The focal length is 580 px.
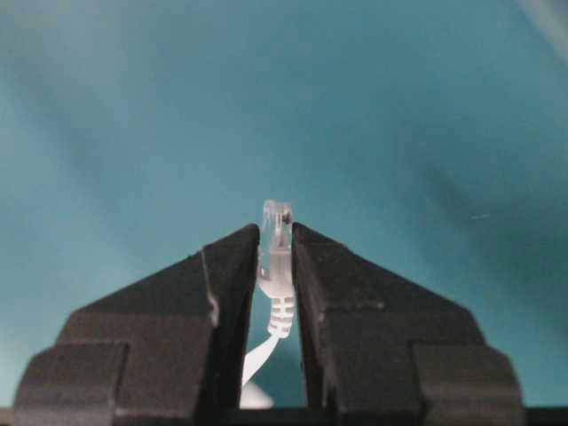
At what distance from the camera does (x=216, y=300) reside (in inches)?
3.50

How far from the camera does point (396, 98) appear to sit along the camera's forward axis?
0.864 ft

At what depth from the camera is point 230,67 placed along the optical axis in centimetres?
25.6

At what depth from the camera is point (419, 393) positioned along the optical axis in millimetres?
71

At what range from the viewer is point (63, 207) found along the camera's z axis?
25.8cm

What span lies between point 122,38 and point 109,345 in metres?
0.21

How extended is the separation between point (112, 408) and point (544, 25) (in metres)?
0.25

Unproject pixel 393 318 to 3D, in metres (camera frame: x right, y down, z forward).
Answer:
(0.017, 0.014, 0.084)

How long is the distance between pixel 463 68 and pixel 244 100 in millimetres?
102

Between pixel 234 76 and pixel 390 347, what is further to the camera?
pixel 234 76

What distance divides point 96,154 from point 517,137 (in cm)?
18.9

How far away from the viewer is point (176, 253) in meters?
0.25

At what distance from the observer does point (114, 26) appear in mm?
254

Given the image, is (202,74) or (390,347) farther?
(202,74)

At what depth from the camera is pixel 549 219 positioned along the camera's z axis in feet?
0.84

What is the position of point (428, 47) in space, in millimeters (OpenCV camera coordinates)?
(68, -80, 264)

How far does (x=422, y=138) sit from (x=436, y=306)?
18.7 cm

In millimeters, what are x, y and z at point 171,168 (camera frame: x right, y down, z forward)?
(-48, -23, 254)

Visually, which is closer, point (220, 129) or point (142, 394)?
point (142, 394)

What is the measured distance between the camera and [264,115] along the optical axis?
0.842 feet
